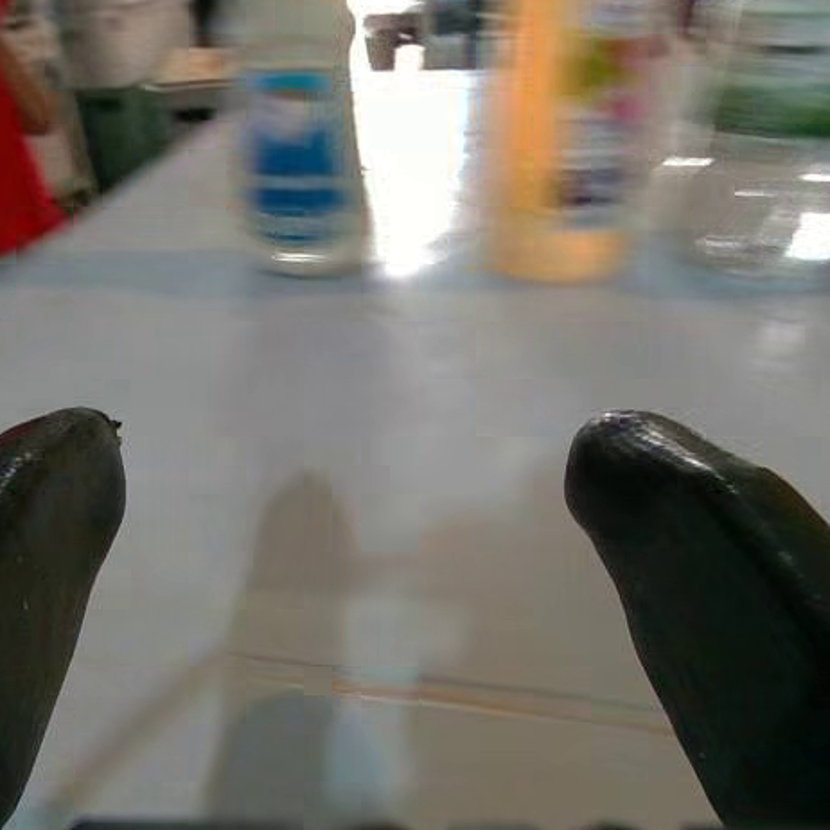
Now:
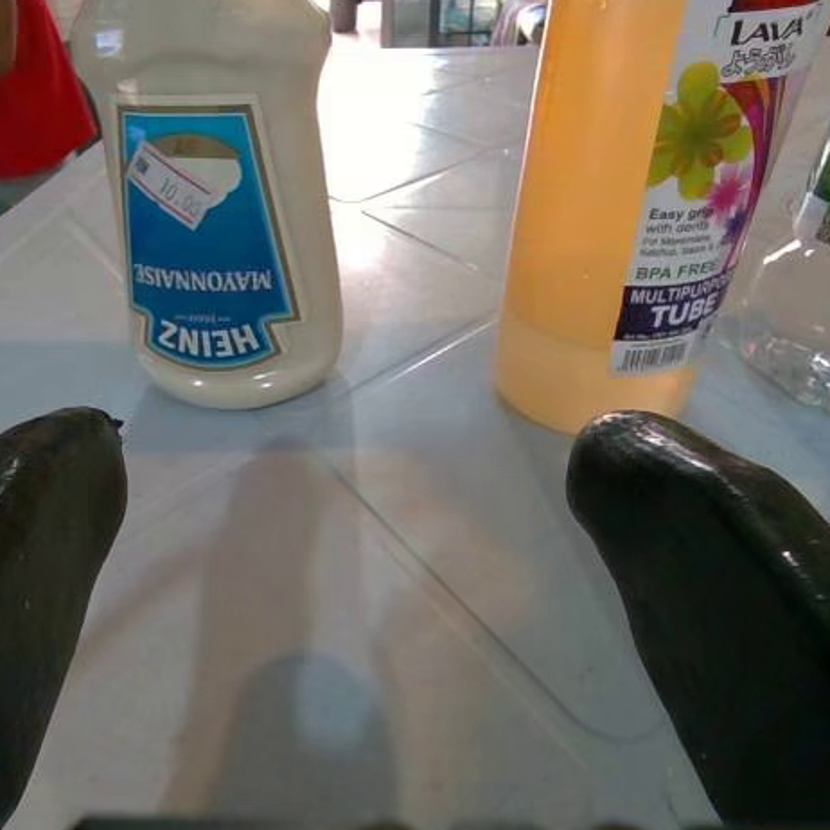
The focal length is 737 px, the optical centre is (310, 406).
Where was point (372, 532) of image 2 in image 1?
[398, 337]
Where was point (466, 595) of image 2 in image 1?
[456, 362]
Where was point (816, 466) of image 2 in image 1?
[704, 301]
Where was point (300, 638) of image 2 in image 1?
[351, 382]
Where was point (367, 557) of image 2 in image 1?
[394, 348]
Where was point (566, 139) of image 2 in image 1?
[516, 79]
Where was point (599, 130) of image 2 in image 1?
[533, 70]
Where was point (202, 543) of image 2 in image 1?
[288, 345]
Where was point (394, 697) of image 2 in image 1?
[407, 403]
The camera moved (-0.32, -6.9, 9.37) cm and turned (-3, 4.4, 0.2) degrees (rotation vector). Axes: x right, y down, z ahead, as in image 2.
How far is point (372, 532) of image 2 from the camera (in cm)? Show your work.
In image 1: (398, 337)
Lens distortion: small
Without the rotation = (398, 337) rotated by (3, -4.4, -0.2) degrees = (341, 298)
Parallax in y = 298 - 532 = -234 px
Pixels from centre = 298 - 406 = -108 px
Depth = (focal length · move down - pixels from centre · move ahead) / parallax = (737 · (-6.9) - (-108) · 9.37) / (-234) = (-5085.3 - (-1011.96)) / (-234) = -4073.34 / (-234) = 17.4 cm
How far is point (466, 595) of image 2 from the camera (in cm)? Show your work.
In image 1: (456, 362)
Lens distortion: small
Without the rotation = (456, 362) rotated by (3, -4.4, -0.2) degrees = (398, 323)
Parallax in y = 323 - 595 = -272 px
Pixels from centre = 323 - 406 = -83 px
Depth = (focal length · move down - pixels from centre · move ahead) / parallax = (737 · (-6.9) - (-83) · 9.37) / (-272) = (-5085.3 - (-777.71)) / (-272) = -4307.59 / (-272) = 15.8 cm
